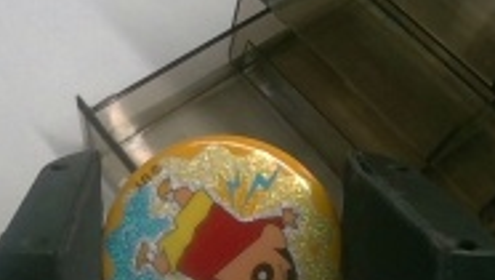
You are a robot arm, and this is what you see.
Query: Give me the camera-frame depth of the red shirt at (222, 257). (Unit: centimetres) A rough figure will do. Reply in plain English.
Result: It's 8 cm away.
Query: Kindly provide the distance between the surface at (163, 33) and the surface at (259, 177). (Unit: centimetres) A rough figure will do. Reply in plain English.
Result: They're about 15 cm apart.
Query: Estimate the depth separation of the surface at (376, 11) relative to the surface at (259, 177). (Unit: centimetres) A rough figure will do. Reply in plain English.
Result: I'd say 7 cm.
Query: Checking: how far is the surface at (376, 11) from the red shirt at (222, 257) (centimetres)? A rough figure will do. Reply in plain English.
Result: It's about 10 cm.
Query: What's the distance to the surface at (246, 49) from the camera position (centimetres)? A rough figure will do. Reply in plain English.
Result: I'd estimate 21 cm.
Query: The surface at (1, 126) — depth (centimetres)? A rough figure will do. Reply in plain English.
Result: It's 19 cm away.
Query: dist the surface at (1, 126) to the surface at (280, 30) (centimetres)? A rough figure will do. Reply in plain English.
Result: The distance is about 10 cm.
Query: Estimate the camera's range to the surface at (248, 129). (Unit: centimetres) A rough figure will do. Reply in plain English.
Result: Estimated at 21 cm.
